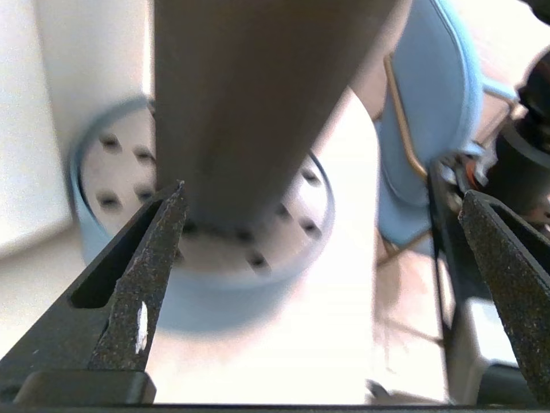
> What's the depth to pixel (471, 338)?
29.0 centimeters
> Not the pixel distance, the real one: how far is pixel (275, 51) from pixel (471, 338)?
28.7 centimeters
> For pixel (267, 219) and pixel (249, 80), how much farther from the camera is the first?
6.7 centimeters
